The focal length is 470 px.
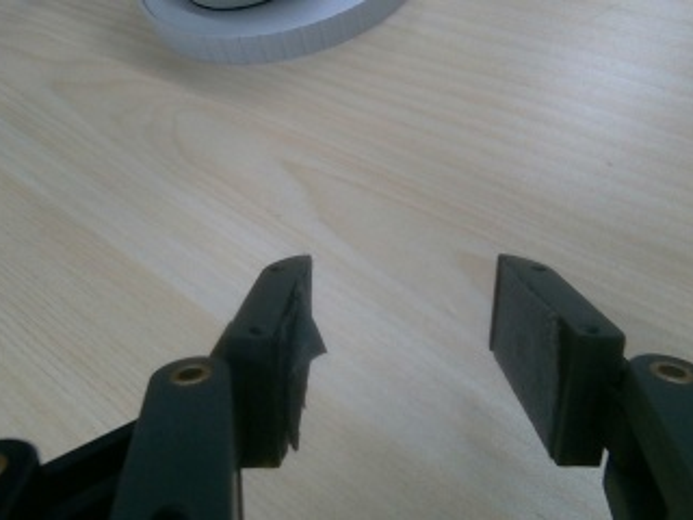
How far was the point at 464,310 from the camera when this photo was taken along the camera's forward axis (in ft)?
0.501

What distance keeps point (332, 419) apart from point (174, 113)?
169 millimetres

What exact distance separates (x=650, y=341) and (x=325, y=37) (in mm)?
195

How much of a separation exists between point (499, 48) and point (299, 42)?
3.80 inches

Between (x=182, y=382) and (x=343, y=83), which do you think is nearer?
(x=182, y=382)

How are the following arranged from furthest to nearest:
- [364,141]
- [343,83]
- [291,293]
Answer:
[343,83] > [364,141] > [291,293]

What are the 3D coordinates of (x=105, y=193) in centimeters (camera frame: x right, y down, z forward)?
(-10.6, -2.9, 21.0)

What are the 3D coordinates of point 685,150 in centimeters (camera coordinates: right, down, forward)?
(12.6, -4.1, 17.0)

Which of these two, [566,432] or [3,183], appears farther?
[3,183]

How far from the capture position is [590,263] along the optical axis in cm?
15.4

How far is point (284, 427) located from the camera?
7.5 centimetres

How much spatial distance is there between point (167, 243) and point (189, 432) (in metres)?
0.145

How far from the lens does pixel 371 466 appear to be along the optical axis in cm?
13.3

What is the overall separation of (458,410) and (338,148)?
11.7 cm

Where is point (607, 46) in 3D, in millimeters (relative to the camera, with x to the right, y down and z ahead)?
(118, -96, 207)

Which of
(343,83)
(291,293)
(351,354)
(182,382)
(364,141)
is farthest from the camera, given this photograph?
(343,83)

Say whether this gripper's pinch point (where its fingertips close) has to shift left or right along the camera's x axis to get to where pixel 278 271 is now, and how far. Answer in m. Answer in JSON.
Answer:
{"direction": "left", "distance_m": 0.026}

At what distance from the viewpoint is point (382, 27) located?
0.790 feet

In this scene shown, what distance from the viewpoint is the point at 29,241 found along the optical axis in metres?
0.202

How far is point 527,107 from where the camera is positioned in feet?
0.640

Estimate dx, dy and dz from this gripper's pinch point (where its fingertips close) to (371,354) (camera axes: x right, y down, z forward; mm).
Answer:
(-4, 23, 38)

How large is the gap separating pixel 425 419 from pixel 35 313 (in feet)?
0.495

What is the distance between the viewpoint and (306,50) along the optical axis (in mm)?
237

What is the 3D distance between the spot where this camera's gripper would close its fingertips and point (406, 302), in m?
0.047

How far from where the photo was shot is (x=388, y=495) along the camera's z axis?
12.8 cm

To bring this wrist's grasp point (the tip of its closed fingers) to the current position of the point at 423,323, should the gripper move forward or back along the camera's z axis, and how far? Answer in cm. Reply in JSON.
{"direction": "forward", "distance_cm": 4.1}
